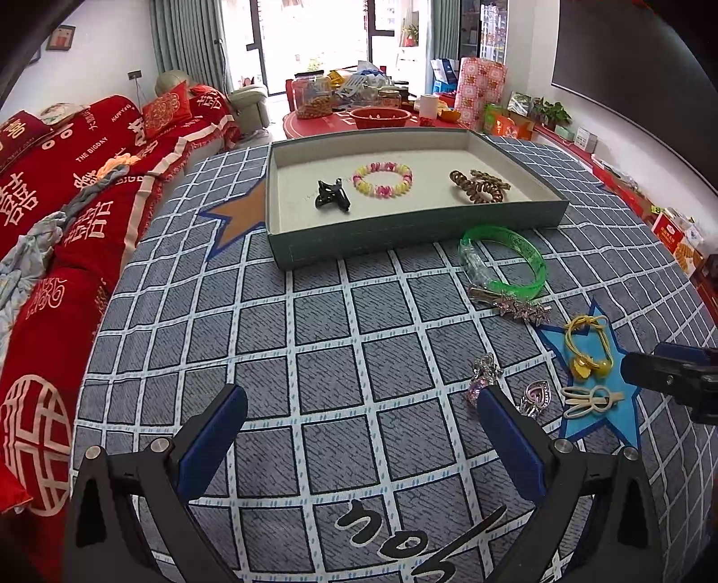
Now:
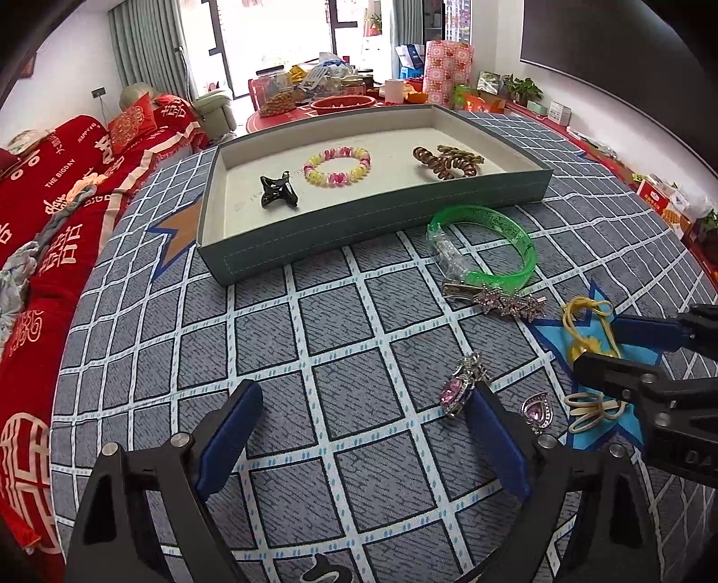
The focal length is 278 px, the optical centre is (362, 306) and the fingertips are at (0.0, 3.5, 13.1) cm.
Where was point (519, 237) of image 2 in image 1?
[534, 257]
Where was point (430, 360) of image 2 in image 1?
[456, 346]
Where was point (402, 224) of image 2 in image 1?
[438, 236]
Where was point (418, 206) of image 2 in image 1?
[451, 223]
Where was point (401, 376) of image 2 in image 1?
[433, 356]
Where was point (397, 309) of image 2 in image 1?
[432, 304]
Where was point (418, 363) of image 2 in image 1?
[447, 347]
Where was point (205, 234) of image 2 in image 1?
[269, 225]
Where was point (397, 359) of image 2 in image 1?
[431, 343]
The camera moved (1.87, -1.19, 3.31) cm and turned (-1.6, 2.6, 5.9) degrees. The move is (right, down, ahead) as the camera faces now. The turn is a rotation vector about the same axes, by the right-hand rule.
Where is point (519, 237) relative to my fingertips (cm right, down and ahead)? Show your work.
Same point in image 1: (534, 257)
Lens distortion: too large to triangulate
Estimated depth ≈ 16.7 cm
Right of the camera ≈ 11.0 cm
Down from the camera ≈ -4.9 cm
From the fingertips = (right, down, depth) − fingertips = (11.0, -4.9, 16.7) − (0.0, 3.5, 13.1) = (11.0, -8.4, 3.6) cm
Between the fingers? no
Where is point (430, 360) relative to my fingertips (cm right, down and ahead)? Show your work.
Same point in image 1: (456, 346)
Lens distortion: small
Corrected for the turn = (456, 346) rotated by (1.6, -2.6, -5.9) degrees = (445, 329)
Disparity in y = 329 − 360 = -31 px
Pixels from centre = 329 − 306 = 23 px
Depth = (focal length × move down − pixels from centre × move ahead) / disparity = (278 × (-1.19) − 23 × 3.31) / (-31) = (-330.82 − 76.13) / (-31) = -406.95 / (-31) = 13.1 cm
Right of the camera = (x − centre x) × depth / focal length = (430 − 362) × 13.1 / 278 = 3.2 cm
Down from the camera = (y − centre y) × depth / focal length = (360 − 306) × 13.1 / 278 = 2.5 cm
From the fingertips = (right, down, depth) − fingertips = (3.2, 2.5, 13.1) − (0.0, 3.5, 13.1) = (3.2, -1.0, 0.0) cm
Between the fingers? maybe
